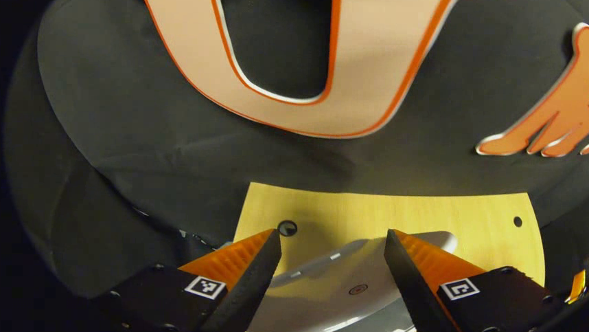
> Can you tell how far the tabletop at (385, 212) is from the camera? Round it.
59 centimeters
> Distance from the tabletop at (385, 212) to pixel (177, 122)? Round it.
58 centimeters
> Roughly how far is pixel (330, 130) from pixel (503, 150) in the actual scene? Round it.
31 centimeters
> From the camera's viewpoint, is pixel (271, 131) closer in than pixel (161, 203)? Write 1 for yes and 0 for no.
1
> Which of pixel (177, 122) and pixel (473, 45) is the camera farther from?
pixel (177, 122)
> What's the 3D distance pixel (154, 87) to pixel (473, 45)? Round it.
40 centimeters
